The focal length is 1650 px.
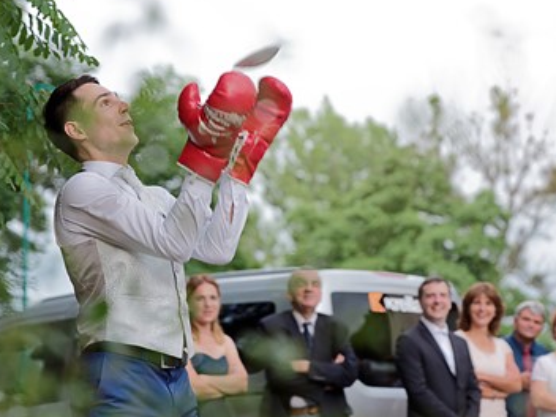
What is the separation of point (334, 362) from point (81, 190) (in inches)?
209

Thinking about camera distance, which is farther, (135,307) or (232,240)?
(232,240)

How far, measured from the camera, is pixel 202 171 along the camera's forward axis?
4199mm

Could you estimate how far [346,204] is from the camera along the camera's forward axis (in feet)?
178

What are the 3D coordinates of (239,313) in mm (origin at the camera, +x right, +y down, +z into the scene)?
(-250, 679, 10652)

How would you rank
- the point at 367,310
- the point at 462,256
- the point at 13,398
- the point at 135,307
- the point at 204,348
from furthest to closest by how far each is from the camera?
the point at 462,256 → the point at 367,310 → the point at 204,348 → the point at 135,307 → the point at 13,398

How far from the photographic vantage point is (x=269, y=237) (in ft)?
223

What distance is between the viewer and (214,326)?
8.94m

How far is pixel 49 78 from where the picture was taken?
305 cm

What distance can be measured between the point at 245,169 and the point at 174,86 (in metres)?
2.23

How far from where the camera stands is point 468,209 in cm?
5064

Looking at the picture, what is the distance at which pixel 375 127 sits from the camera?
74776 mm

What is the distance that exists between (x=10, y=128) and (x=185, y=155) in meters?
1.62

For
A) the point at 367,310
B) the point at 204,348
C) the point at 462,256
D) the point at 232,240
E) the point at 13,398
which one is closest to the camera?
the point at 13,398

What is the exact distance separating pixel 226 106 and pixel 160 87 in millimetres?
2339

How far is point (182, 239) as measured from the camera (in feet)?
14.2

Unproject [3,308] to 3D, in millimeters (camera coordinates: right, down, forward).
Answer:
(-295, 108, 1765)

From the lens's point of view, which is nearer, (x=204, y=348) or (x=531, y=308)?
(x=204, y=348)

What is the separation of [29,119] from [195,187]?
1.72 meters

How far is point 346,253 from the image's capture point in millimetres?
52888

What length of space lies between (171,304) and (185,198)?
0.40 metres

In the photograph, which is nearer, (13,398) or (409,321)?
(13,398)

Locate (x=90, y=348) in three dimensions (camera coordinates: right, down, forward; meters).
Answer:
(-0.24, 0.18, 2.14)
